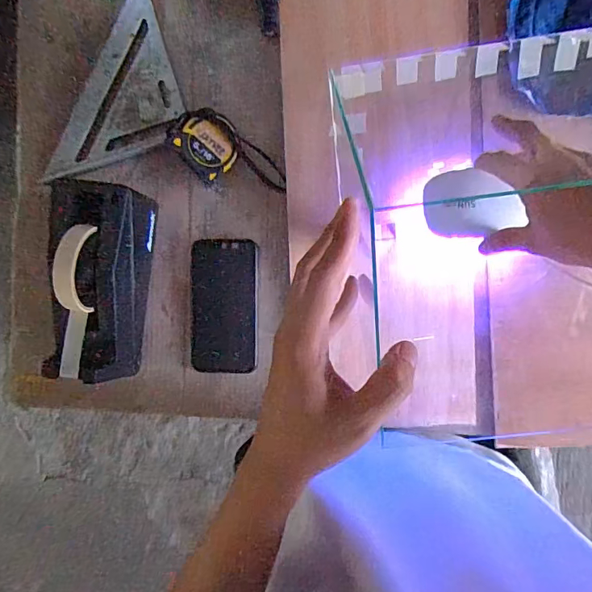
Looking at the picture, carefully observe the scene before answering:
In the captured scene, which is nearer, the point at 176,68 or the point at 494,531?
the point at 494,531

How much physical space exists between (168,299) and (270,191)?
0.172m

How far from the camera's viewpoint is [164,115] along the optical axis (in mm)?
524

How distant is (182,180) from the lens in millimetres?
530

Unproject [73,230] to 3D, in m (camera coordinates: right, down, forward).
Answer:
(-0.202, -0.060, 0.422)

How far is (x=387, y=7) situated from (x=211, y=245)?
320 millimetres

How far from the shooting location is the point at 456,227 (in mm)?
425

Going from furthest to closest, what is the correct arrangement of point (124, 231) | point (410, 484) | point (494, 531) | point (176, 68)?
1. point (176, 68)
2. point (124, 231)
3. point (410, 484)
4. point (494, 531)

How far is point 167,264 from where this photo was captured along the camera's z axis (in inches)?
21.16

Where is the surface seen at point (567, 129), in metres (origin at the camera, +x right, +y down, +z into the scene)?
(0.289, -0.177, 0.493)

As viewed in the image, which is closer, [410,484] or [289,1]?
[410,484]

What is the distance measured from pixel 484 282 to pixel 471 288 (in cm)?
1.5

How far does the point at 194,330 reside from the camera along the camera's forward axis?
0.540 meters

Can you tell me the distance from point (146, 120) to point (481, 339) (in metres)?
0.446

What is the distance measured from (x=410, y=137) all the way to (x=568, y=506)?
122.4 cm

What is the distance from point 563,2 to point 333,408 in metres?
0.489

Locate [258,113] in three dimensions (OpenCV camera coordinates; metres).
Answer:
(-0.041, -0.201, 0.511)

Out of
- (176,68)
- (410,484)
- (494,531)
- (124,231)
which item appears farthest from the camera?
(176,68)

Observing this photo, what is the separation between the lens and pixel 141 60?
52.2 cm

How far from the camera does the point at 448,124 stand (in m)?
0.488

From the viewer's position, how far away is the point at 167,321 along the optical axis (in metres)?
0.540

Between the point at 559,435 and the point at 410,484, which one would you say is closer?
the point at 410,484

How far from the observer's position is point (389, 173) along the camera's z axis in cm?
50.0
